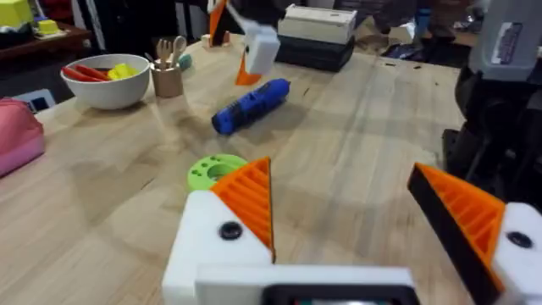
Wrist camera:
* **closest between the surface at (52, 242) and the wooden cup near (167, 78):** The surface at (52, 242).
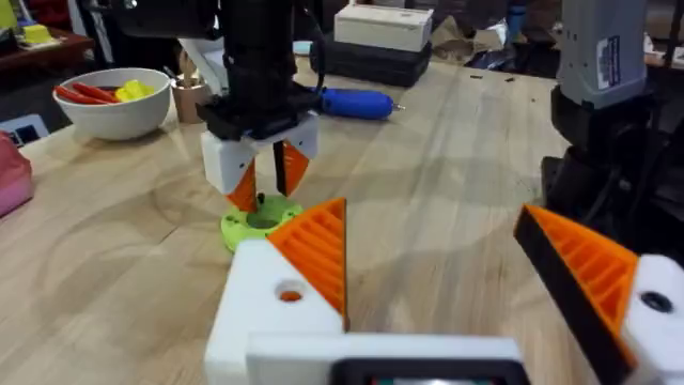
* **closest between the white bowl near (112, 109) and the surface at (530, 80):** The white bowl near (112, 109).
